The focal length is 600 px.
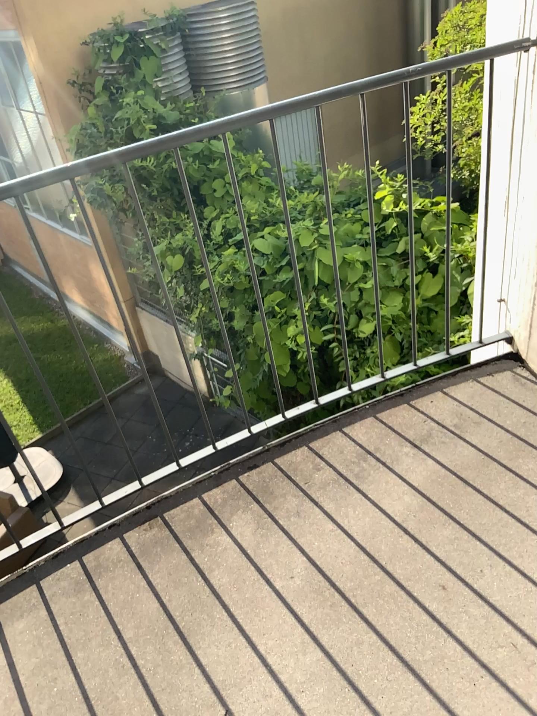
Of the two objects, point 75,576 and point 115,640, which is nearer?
point 115,640

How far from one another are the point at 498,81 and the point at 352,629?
166 centimetres

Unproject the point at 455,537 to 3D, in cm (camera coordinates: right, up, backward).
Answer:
(49, -48, -160)

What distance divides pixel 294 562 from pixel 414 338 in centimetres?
279

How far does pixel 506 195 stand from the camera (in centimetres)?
195

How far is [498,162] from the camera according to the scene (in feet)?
6.49

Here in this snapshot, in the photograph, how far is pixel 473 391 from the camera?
6.69 ft

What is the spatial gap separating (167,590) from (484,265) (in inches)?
62.5

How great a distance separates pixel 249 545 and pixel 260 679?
1.23 ft

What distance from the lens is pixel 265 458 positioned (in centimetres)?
195

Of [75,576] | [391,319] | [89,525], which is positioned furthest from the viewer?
[391,319]

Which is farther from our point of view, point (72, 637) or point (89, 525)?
point (89, 525)

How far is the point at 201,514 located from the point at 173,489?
0.16 m

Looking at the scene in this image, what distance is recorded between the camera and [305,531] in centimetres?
169

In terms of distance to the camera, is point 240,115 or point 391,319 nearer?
point 240,115

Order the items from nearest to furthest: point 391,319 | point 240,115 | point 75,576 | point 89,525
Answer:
point 240,115
point 75,576
point 89,525
point 391,319

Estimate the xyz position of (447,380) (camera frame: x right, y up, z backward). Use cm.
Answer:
(62, -8, -209)

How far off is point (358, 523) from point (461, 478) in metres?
0.34

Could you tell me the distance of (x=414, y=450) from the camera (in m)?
1.87

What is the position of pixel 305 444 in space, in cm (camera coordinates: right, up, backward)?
(12, -29, -196)

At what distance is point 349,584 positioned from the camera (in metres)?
1.54

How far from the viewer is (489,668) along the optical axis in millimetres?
1320

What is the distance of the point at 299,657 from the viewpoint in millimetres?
1401
